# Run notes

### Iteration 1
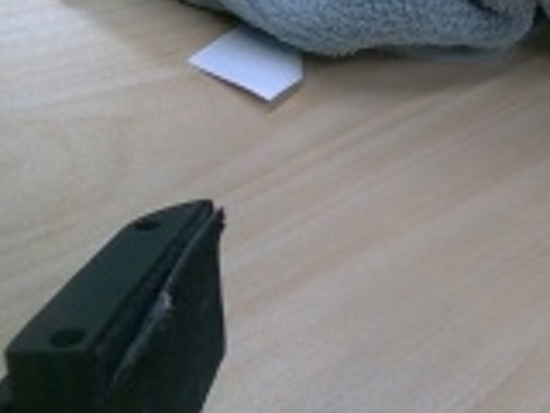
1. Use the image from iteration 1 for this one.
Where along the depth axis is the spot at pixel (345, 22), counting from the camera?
approx. 215 mm
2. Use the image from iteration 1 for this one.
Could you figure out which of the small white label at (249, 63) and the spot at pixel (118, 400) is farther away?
the small white label at (249, 63)

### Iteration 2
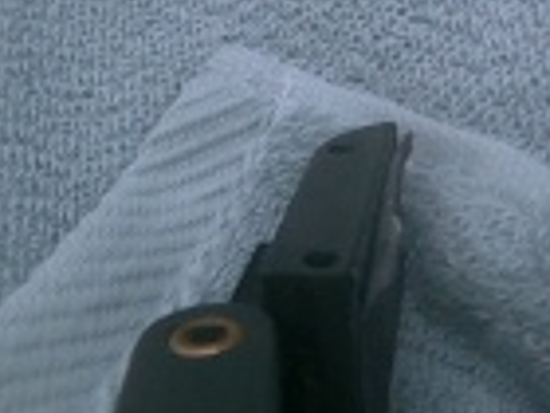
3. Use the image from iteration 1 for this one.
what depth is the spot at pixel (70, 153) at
approx. 191 mm
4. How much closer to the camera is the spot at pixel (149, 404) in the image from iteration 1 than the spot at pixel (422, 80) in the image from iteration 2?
26 mm
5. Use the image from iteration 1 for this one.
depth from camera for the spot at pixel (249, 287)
approx. 172 mm
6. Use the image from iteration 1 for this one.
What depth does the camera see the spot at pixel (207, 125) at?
approx. 204 mm
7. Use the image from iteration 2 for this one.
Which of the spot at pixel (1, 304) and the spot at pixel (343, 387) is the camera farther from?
the spot at pixel (1, 304)
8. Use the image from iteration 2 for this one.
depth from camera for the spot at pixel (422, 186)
approx. 94 mm
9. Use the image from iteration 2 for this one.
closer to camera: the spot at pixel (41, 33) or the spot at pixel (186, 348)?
the spot at pixel (186, 348)
